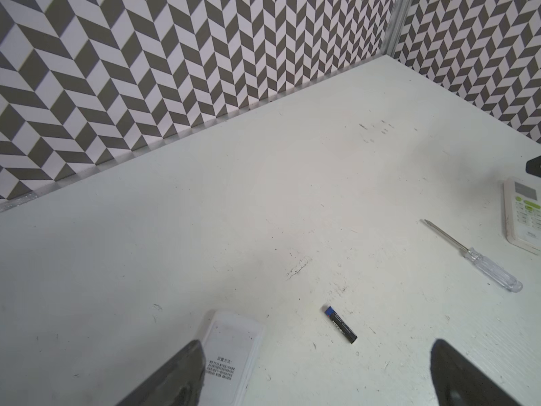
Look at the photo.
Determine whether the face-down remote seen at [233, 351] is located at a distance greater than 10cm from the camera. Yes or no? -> yes
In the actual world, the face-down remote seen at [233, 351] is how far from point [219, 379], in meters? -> They're about 0.023m apart.
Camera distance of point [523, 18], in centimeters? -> About 42.5cm from the camera.
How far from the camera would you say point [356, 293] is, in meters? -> Roughly 0.253m from the viewpoint.
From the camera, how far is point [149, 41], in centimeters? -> Looks like 35.1cm.
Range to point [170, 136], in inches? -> 17.2in, roughly.
